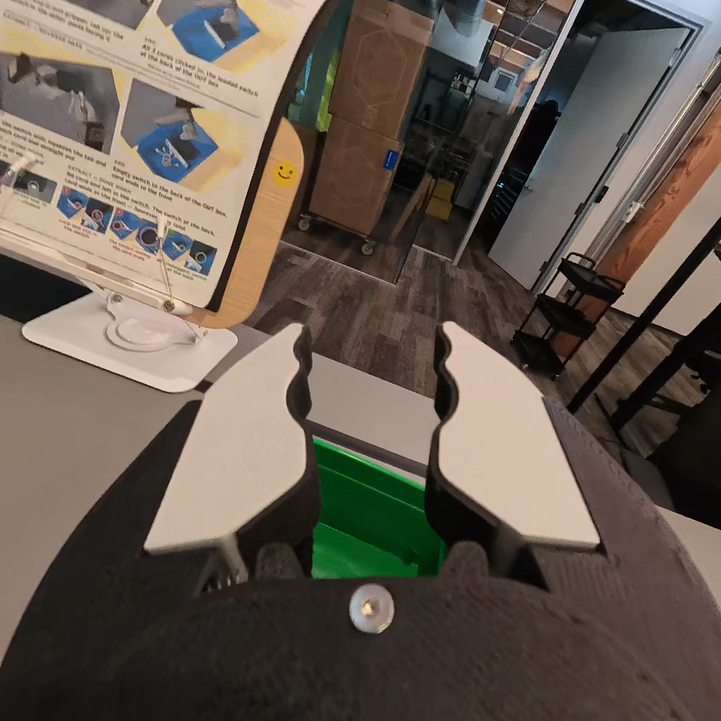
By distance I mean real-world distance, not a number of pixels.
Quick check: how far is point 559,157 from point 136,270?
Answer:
approx. 459.6 centimeters
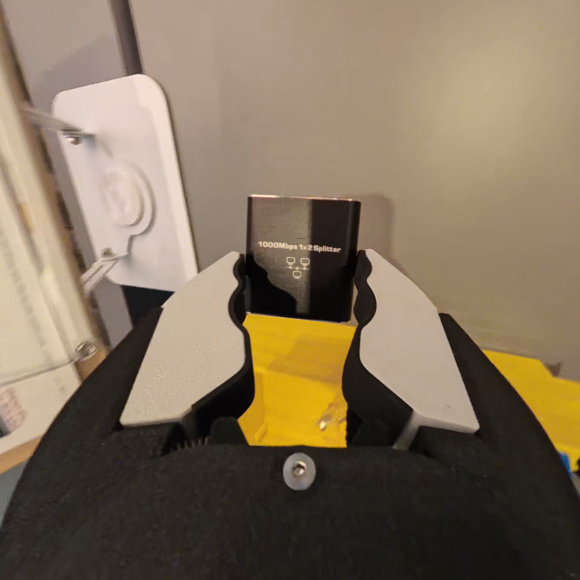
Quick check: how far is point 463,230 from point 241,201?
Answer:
approx. 19.8 centimeters
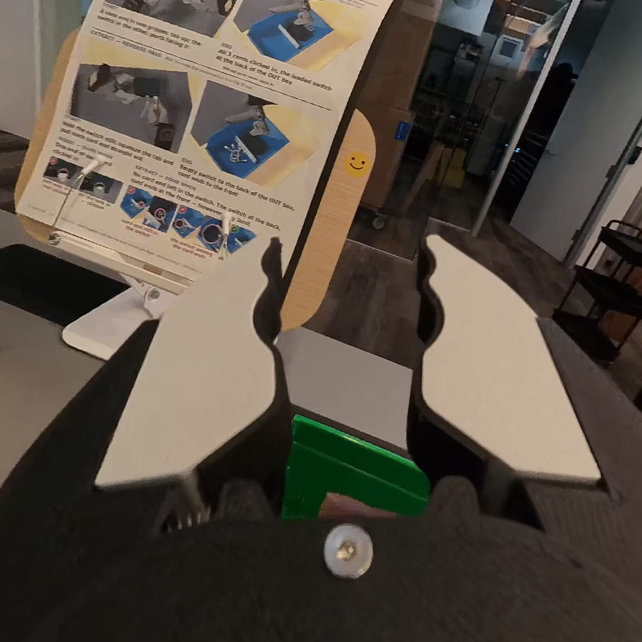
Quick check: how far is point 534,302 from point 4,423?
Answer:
approx. 304.2 centimeters
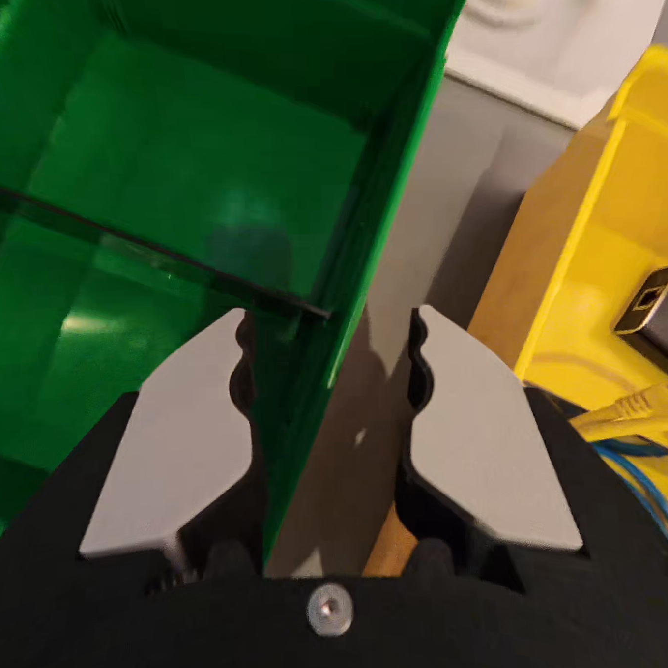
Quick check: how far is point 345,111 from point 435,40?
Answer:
approx. 7.8 centimeters
